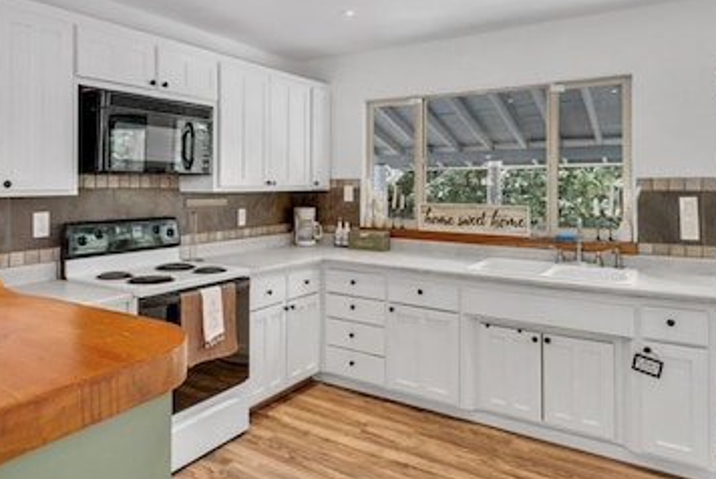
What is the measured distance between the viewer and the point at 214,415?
111 inches

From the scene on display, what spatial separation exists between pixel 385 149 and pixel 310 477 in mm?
2521

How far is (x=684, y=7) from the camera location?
3219 millimetres

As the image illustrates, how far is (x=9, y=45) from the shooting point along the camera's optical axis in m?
2.13

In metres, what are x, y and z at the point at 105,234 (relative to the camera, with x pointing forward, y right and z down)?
(2.86, -1.42, -0.03)

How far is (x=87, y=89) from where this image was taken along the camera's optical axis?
251 cm

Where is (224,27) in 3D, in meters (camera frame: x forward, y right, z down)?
(3.42, -0.91, -1.43)

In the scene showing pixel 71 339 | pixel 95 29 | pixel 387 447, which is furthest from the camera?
pixel 387 447

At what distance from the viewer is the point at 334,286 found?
146 inches

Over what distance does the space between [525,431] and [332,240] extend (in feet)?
6.46

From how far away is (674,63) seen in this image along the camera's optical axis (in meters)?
3.28

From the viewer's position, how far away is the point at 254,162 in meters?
3.63

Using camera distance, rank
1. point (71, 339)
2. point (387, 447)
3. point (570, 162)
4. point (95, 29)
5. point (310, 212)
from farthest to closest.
1. point (310, 212)
2. point (570, 162)
3. point (387, 447)
4. point (95, 29)
5. point (71, 339)

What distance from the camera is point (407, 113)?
420 cm

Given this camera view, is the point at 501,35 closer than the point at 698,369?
No

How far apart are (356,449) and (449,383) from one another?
2.42 feet

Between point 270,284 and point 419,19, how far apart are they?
1.93 m

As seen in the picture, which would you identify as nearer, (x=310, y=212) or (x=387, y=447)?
(x=387, y=447)

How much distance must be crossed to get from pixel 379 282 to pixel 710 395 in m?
1.73

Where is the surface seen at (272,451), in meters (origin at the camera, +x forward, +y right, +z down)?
(2.85, -0.46, 1.08)

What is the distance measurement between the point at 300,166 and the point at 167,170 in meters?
1.31

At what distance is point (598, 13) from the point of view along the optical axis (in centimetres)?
339
